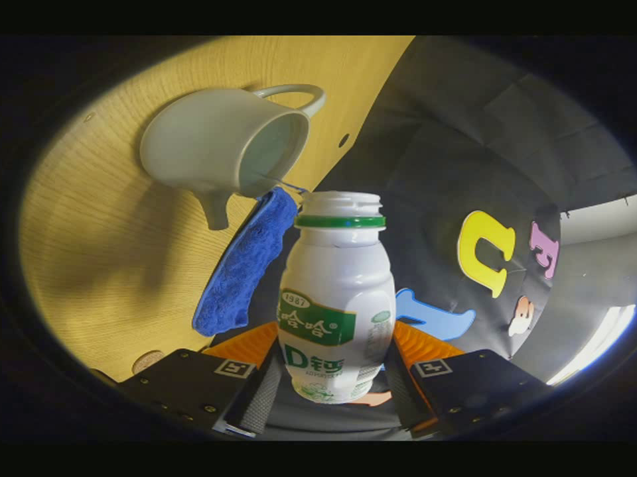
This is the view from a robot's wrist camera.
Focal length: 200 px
Is the surface at (356, 380) nearer the camera than the surface at (365, 123) is? (yes/no) Yes.
Is the surface at (334, 204) nearer the camera than the surface at (401, 177) is? (yes/no) Yes.
distance from camera to the surface at (333, 358)? I'd estimate 7.9 centimetres.
Depth of the surface at (310, 287) from the viewer? 7.9 centimetres or so.
Camera-to-surface at (314, 371) range? Roughly 8.5 centimetres.
Distance from the surface at (365, 123) to the surface at (334, 204)? Straight line: 70.3 centimetres.
What's the as-the-crow-flies distance from the surface at (401, 177) to the surface at (333, 358)? Best guess: 68.1 centimetres.
